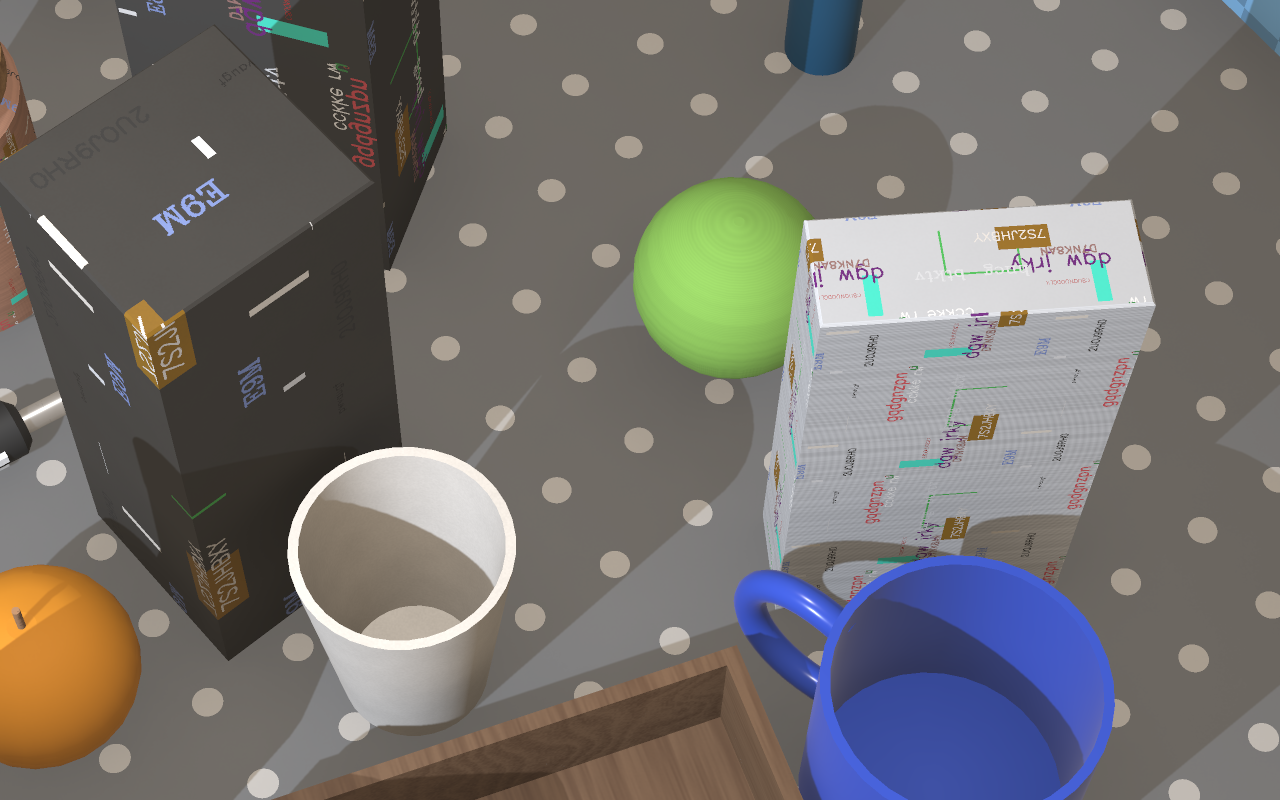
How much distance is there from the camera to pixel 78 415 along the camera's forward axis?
0.803 m

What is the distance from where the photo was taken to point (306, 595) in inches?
30.20

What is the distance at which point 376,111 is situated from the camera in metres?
0.847

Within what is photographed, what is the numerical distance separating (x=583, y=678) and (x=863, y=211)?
205 mm

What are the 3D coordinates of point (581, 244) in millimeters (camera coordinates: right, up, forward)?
(-20, 54, 932)

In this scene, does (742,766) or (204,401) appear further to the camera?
(742,766)

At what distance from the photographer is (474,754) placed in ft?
2.604

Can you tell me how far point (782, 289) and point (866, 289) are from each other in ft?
0.456

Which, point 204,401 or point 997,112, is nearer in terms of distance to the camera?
point 204,401

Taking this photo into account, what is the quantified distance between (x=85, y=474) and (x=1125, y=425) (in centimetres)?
34.4

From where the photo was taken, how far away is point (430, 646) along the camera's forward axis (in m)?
0.760

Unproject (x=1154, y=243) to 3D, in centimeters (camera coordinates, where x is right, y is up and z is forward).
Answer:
(18.1, 5.5, 93.9)

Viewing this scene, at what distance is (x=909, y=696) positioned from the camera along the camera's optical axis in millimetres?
844

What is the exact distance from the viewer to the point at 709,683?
0.814 metres

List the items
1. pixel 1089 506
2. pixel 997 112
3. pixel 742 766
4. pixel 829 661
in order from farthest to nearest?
1. pixel 997 112
2. pixel 1089 506
3. pixel 742 766
4. pixel 829 661

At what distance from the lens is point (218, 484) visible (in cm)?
76.1

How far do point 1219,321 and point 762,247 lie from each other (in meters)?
0.176
